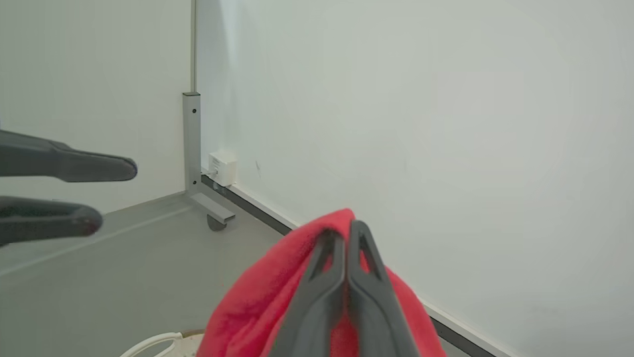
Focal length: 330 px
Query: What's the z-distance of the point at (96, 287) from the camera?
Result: 0.766 metres
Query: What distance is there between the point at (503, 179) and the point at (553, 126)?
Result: 0.124 metres
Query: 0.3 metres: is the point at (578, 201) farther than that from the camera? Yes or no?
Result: yes
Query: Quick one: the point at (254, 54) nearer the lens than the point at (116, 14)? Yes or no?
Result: no
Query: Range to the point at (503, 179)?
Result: 0.594 metres
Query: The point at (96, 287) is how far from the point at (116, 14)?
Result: 0.591 metres
